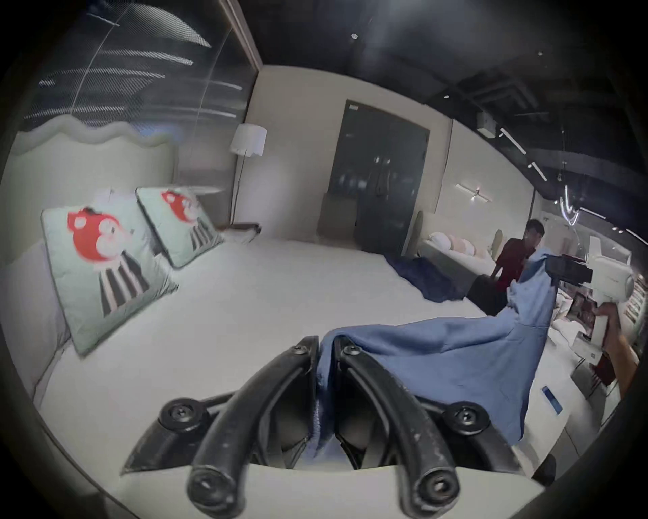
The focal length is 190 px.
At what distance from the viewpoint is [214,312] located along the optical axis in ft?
1.59

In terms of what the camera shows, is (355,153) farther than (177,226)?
Yes

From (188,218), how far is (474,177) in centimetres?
425.8

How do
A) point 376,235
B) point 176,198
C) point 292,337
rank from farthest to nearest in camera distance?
point 376,235
point 176,198
point 292,337

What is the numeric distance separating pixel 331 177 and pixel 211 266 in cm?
230.5

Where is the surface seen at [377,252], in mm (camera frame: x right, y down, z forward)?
(883, -129, 3135)

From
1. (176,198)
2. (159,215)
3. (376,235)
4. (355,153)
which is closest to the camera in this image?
(159,215)

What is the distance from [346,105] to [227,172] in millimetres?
1930

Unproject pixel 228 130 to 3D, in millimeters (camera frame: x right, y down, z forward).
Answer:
(-1170, -1577, 1811)

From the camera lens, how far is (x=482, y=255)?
264.2 cm

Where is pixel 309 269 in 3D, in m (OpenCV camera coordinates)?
(-0.068, 0.046, 0.888)

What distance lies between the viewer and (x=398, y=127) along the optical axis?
2.39m

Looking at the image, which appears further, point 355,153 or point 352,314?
point 355,153

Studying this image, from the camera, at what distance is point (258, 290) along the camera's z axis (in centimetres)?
64.9

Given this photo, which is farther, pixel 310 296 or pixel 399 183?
pixel 399 183

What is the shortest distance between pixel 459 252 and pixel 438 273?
1997 millimetres

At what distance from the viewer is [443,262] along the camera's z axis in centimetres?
222.8

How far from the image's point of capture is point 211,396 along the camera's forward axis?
0.26 metres

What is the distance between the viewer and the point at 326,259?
106.1 cm

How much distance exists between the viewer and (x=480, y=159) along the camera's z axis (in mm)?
2604

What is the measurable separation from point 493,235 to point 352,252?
416.5 cm

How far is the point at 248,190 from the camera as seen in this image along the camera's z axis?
8.123 ft

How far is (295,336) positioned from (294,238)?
2.44 m
